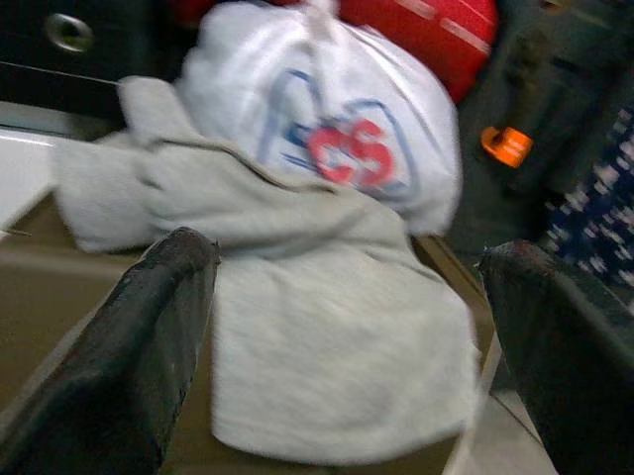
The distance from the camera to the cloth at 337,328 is 0.271 meters.
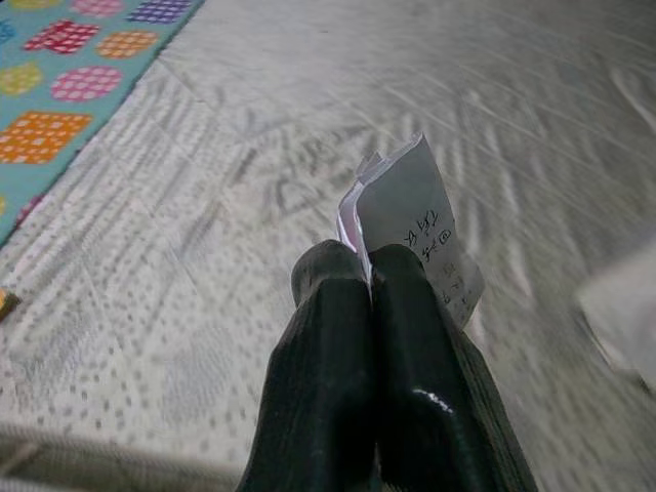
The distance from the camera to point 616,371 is 0.420 meters.
